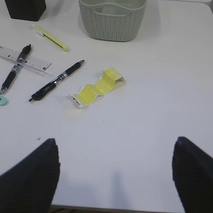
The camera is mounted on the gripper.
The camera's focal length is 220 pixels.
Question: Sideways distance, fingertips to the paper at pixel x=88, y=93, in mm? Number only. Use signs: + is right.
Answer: -46

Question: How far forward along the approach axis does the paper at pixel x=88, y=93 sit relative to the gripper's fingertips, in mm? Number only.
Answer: 287

